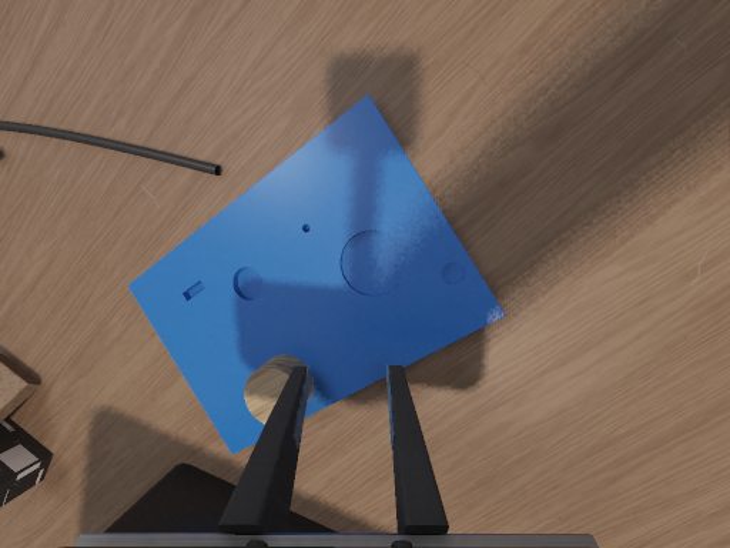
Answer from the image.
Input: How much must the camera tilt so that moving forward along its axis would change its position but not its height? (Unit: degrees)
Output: Roughly 76 deg
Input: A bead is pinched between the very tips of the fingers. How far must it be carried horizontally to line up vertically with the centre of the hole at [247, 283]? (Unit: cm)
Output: Roughly 8.7 centimetres
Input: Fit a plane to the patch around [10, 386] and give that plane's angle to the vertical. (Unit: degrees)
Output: Roughly 53 deg
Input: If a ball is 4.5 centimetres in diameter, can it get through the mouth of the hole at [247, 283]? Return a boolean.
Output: False
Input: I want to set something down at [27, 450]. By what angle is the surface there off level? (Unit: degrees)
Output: Roughly 90 deg
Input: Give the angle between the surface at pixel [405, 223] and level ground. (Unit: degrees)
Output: Roughly 0 deg
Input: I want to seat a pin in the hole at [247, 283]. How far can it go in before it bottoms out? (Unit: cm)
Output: Roughly 0.5 centimetres
